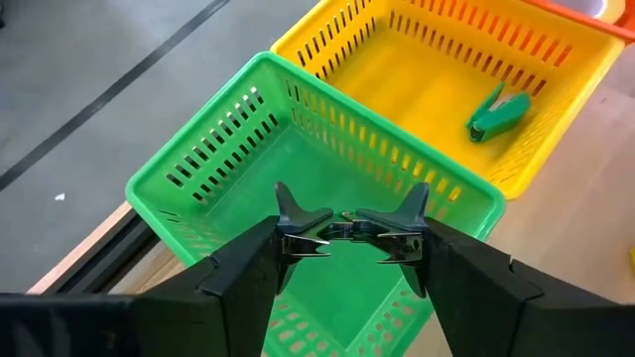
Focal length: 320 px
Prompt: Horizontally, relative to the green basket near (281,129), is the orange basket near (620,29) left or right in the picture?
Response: Right.

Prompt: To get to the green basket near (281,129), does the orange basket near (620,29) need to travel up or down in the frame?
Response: Down.

